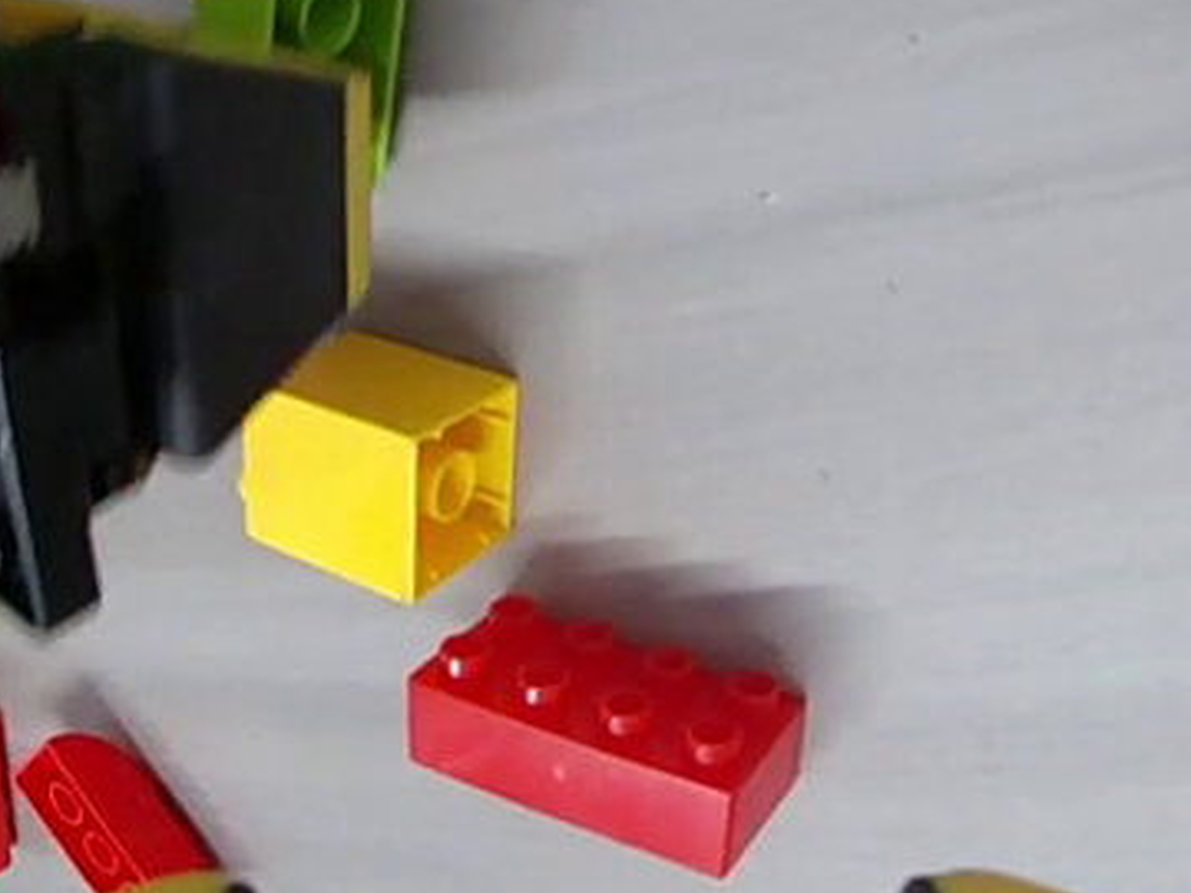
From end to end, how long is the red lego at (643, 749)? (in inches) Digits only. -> 2.6
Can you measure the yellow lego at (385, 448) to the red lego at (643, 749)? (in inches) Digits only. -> 2.5
